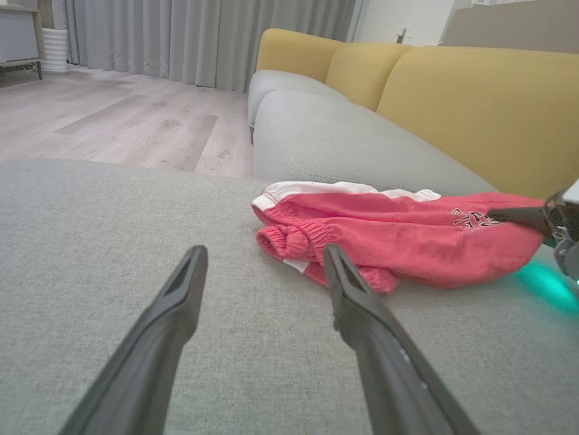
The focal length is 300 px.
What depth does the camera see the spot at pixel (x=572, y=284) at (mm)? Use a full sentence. Seen from the camera, the spot at pixel (x=572, y=284) lies at a depth of 289 millimetres.
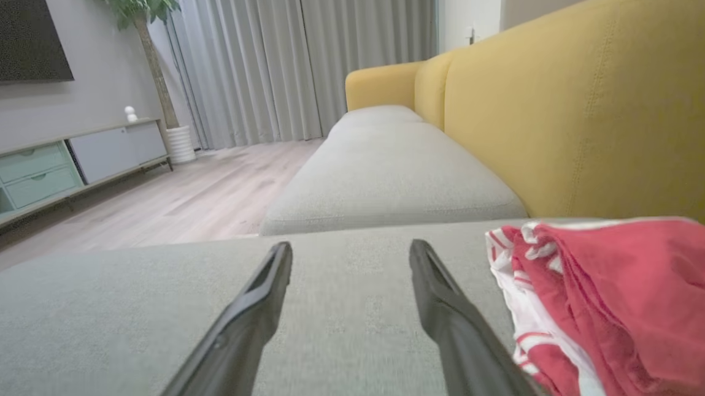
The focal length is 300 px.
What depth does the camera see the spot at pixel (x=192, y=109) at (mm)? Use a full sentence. Seen from the camera, the spot at pixel (x=192, y=109) lies at a depth of 3738 millimetres.
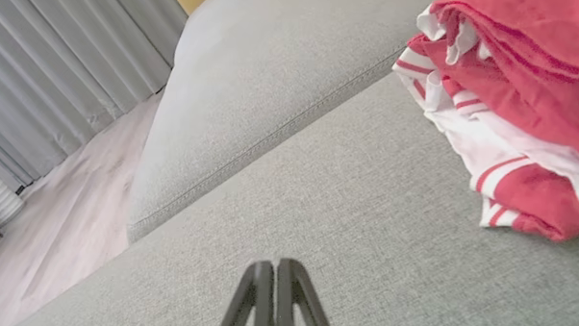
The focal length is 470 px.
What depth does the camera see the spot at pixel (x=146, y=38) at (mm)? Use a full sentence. Seen from the camera, the spot at pixel (x=146, y=38) lies at a depth of 3594 millimetres.
